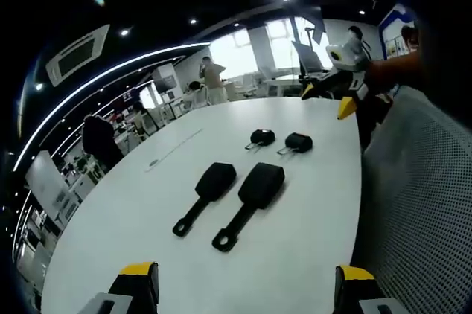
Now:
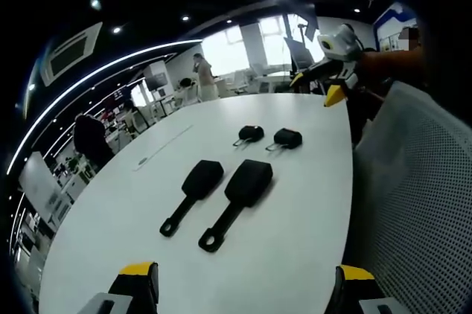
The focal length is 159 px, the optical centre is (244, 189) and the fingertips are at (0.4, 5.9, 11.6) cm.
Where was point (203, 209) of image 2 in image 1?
[216, 210]
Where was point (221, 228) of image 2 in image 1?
[234, 228]
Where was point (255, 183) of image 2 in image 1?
[267, 186]
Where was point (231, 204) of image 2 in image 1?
[245, 205]
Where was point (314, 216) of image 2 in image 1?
[325, 219]
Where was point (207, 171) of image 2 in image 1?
[220, 173]
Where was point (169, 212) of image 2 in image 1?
[181, 213]
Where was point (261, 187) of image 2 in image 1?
[273, 190]
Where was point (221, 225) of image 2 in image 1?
[234, 226]
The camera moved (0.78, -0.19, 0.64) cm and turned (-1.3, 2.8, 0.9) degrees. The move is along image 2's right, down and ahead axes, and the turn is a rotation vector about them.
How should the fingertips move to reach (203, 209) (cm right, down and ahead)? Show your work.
Same point in image 1: (216, 210)
Lens distortion: small
With the camera's turn undone = (216, 210) rotated by (1.3, -2.8, -0.9) degrees = (208, 207)
Parallax in x = 208 − 203 = 5 px, too small to triangulate
Estimated depth ≈ 24.8 cm
Right of the camera ≈ -6.6 cm
Down from the camera ≈ 3.1 cm
Offset = (right, down, depth) − fingertips = (-6.6, 3.1, 24.8) − (0.4, 5.9, 11.6) = (-7.0, -2.8, 13.2) cm
Is that point where the fingertips would close? no
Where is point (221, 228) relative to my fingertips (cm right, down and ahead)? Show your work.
Same point in image 1: (234, 228)
Lens distortion: small
With the camera's turn undone = (234, 228) rotated by (1.3, -2.8, -0.9) degrees = (227, 225)
Parallax in x = 227 − 221 = 6 px, too small to triangulate
Estimated depth ≈ 21.0 cm
Right of the camera ≈ -3.2 cm
Down from the camera ≈ 5.2 cm
Offset = (right, down, depth) − fingertips = (-3.2, 5.2, 21.0) − (0.4, 5.9, 11.6) = (-3.6, -0.7, 9.4) cm
Is that point where the fingertips would close? no
